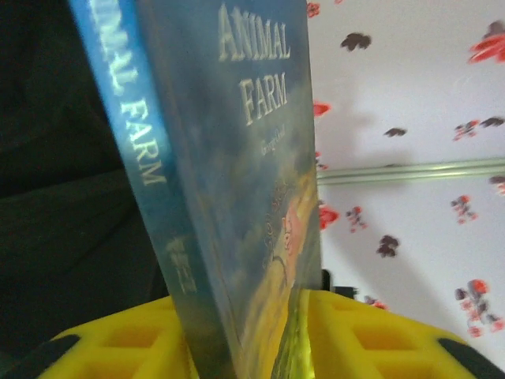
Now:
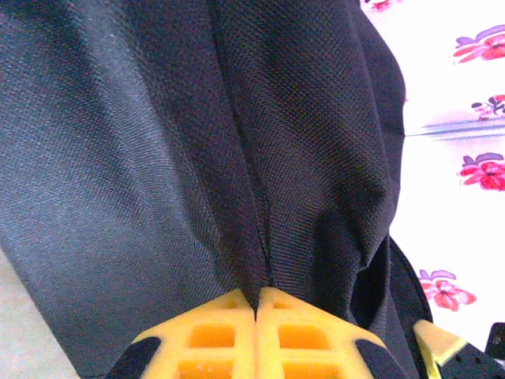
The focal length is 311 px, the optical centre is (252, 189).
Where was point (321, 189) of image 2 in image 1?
out of view
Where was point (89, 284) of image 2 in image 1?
out of view
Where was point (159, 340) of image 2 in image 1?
on the gripper
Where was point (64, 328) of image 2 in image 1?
out of view
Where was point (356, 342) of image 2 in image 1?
on the gripper
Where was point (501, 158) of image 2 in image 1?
[321, 203]
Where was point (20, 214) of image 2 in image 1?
out of view
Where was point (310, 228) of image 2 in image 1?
out of view
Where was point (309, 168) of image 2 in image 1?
out of view
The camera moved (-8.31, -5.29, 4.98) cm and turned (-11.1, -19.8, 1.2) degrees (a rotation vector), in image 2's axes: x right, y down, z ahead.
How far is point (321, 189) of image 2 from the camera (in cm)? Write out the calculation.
Match in image 1: out of view, so can't triangulate
Depth ≈ 10.0 cm
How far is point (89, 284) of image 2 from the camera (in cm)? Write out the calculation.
Match in image 1: out of view, so can't triangulate
Depth ≈ 13.1 cm
